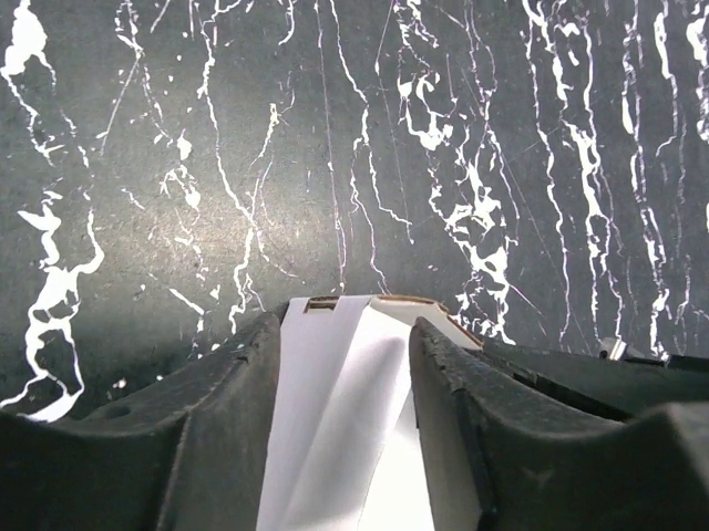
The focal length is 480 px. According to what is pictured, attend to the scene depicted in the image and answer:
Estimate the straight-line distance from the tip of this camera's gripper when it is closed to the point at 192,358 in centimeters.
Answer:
8.6

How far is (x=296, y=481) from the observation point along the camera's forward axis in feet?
0.46

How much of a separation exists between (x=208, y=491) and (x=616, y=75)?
1.275ft

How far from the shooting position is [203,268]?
206mm

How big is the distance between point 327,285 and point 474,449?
160 millimetres

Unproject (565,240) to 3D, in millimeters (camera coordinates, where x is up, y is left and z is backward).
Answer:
(16, -137, -312)

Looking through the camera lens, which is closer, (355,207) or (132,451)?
(132,451)

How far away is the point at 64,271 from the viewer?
0.599 feet

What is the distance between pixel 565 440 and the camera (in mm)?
45

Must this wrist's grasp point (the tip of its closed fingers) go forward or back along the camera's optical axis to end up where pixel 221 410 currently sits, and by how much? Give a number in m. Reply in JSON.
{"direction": "back", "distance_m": 0.061}

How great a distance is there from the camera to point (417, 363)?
0.14m

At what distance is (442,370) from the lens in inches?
4.04

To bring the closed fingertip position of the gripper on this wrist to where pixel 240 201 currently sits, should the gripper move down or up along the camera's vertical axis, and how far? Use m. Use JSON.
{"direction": "up", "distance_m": 0.048}

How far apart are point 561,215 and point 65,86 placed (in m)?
0.28

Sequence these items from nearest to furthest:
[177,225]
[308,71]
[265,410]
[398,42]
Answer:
[265,410]
[177,225]
[308,71]
[398,42]

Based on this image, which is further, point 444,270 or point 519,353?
point 444,270

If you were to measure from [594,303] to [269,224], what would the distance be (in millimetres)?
227

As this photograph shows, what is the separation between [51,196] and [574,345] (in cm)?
29.9

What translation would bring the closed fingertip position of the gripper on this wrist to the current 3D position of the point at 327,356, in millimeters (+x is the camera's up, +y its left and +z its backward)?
(-12, 6, -14)

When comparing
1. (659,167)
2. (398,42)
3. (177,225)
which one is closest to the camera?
(177,225)

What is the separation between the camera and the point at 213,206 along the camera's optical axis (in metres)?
0.21

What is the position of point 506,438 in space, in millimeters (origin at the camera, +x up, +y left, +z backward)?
(-23, -20, -63)

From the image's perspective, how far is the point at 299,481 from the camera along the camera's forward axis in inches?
5.54

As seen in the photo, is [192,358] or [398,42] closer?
[192,358]

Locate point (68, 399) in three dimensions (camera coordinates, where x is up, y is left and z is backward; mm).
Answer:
(-51, 109, -180)

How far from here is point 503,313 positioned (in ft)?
0.93

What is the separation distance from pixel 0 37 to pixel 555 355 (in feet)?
0.79
